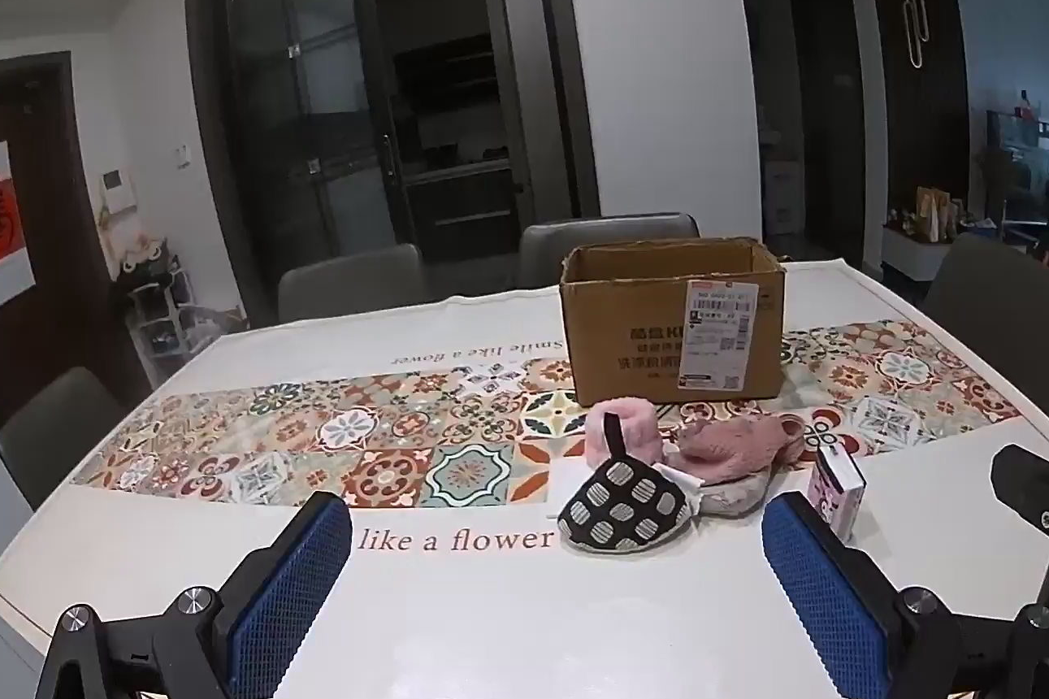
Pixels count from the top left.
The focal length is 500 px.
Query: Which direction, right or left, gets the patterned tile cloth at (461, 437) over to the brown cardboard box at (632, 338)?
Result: right
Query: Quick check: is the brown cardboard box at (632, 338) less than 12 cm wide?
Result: no
